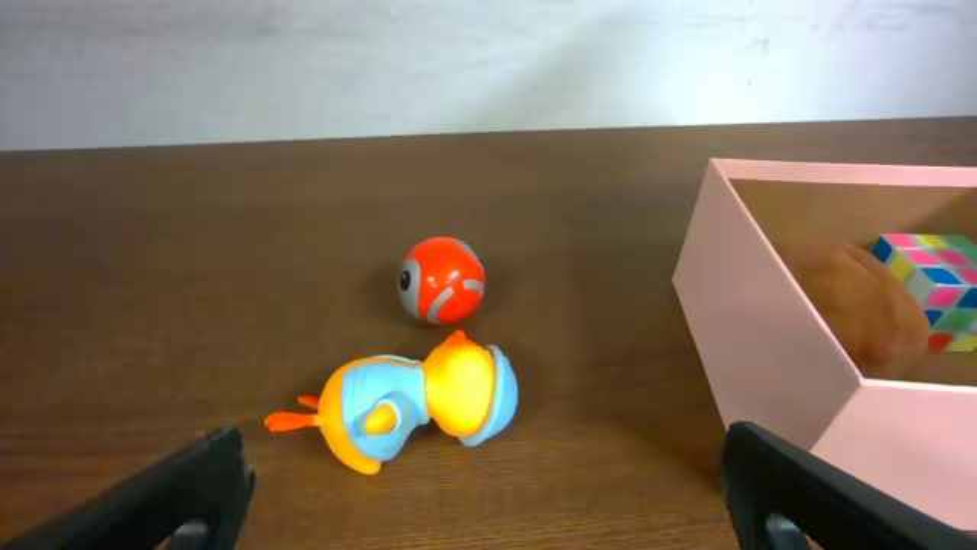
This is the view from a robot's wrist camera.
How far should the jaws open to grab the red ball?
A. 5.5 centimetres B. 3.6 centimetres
A.
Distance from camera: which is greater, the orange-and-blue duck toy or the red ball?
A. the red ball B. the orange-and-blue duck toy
A.
